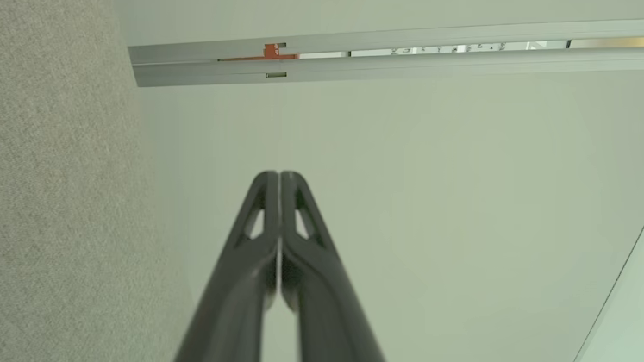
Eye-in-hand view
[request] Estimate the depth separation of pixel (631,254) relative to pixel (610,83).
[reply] 9.6 inches
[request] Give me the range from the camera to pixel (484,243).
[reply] 37.6 inches
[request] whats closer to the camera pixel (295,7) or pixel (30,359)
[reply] pixel (30,359)
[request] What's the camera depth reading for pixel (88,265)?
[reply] 10.5 inches
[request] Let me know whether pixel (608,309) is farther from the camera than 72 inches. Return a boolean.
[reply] false
